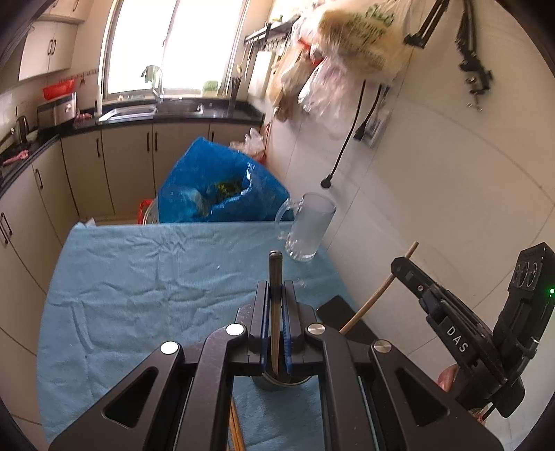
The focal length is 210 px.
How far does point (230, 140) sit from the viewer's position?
1.286m

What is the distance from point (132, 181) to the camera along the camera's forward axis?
3.936 feet

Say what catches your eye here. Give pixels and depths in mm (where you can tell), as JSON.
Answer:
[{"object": "dark holder", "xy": [278, 382], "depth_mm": 217}, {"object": "dark-tipped chopstick", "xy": [276, 278], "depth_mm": 117}, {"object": "blue cloth", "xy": [139, 295], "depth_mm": 338}, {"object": "glass mug", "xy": [310, 227]}, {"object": "blue bag", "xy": [222, 184], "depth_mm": 782}]

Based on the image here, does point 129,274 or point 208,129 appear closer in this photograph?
point 129,274

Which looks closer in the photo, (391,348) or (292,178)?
(391,348)

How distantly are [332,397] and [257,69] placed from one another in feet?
5.545

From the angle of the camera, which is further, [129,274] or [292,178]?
[292,178]

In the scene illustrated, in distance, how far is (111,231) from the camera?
421 millimetres

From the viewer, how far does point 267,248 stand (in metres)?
0.526

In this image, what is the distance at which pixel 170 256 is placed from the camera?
1.404 feet

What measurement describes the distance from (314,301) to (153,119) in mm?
1292

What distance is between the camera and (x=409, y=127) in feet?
1.280

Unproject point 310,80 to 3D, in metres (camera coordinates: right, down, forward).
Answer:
(0.100, -0.440, 0.498)

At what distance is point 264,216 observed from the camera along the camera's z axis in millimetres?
678

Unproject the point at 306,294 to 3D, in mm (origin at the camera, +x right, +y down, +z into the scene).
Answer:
(66, 135, 446)

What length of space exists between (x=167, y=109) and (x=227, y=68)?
2.258 feet

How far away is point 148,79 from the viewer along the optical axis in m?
1.029

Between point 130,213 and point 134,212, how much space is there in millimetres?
36
